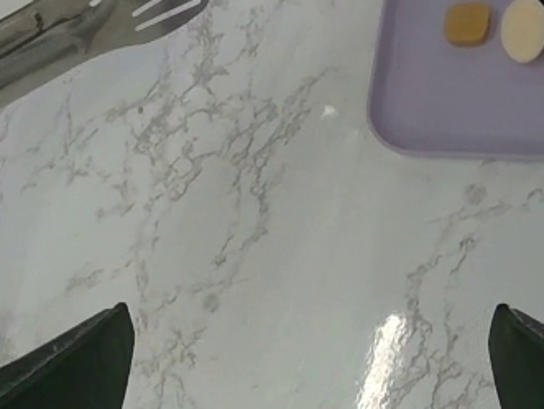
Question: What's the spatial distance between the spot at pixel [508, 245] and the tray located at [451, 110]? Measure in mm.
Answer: Roughly 93 mm.

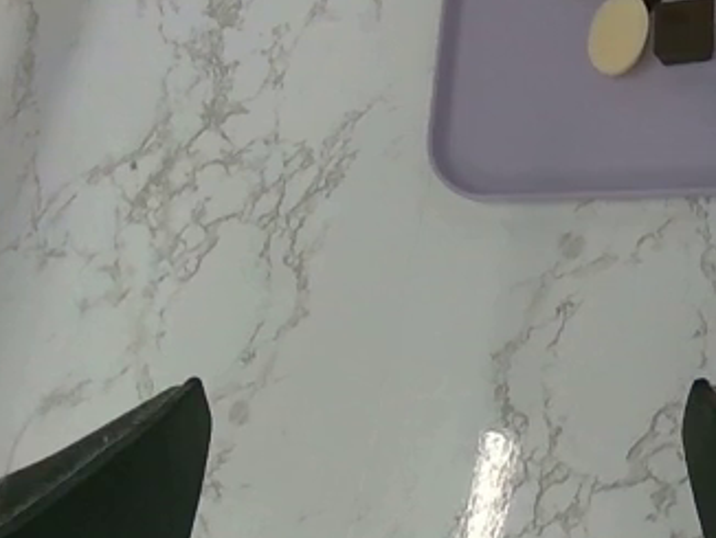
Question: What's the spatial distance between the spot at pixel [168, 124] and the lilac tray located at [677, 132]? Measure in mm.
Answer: Roughly 305 mm.

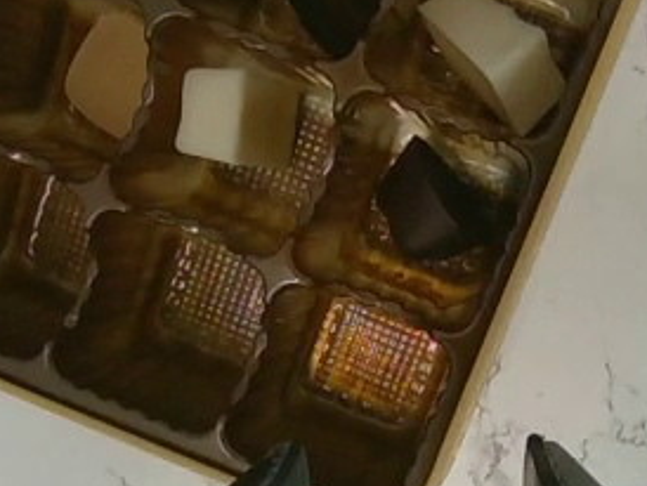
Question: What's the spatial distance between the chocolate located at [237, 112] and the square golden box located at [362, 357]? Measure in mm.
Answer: Roughly 72 mm.

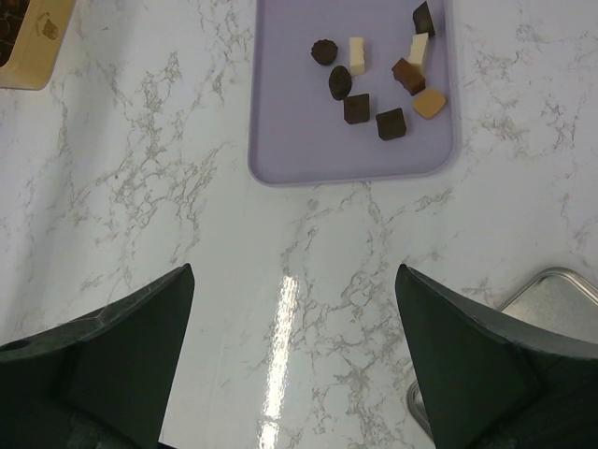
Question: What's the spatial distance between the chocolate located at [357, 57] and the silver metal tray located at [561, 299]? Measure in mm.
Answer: Roughly 303 mm.

